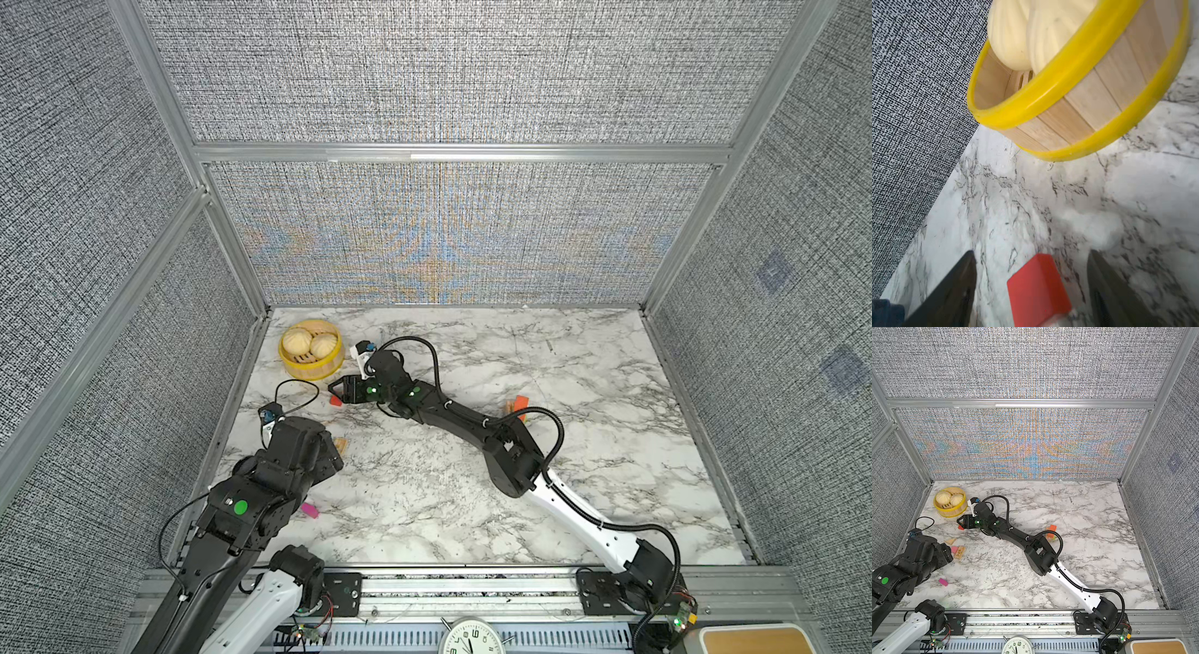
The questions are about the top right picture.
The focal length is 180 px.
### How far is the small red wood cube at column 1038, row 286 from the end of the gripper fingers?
Roughly 0.02 metres.

